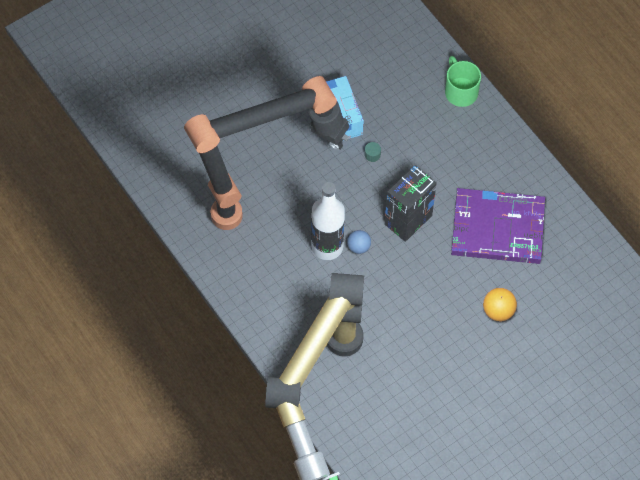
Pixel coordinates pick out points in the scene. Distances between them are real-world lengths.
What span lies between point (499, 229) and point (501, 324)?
9.32 inches

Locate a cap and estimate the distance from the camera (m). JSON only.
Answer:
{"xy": [372, 151], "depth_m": 4.681}

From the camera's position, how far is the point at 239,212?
460.0 centimetres

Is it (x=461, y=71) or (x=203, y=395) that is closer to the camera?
(x=461, y=71)

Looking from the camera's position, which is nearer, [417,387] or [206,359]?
[417,387]

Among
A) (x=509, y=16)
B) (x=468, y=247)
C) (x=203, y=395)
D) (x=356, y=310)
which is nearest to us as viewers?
(x=356, y=310)

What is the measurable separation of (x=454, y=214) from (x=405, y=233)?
0.15 meters

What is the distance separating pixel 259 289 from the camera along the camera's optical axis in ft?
14.93

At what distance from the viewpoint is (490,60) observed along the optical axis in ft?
18.38

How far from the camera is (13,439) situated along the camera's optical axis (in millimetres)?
5087

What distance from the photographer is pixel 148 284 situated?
5285 mm

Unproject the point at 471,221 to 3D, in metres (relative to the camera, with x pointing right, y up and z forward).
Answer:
(0.362, 0.044, 4.602)

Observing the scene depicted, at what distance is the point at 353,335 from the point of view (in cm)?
443.3

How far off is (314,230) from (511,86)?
4.253 feet

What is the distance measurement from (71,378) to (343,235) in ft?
3.39

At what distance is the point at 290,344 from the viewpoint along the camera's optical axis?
4490mm

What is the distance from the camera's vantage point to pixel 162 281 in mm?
5289

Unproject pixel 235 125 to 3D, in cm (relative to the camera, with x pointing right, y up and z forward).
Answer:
(-18.6, 25.2, 423.7)

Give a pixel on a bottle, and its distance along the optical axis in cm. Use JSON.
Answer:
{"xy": [328, 224], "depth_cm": 441.6}
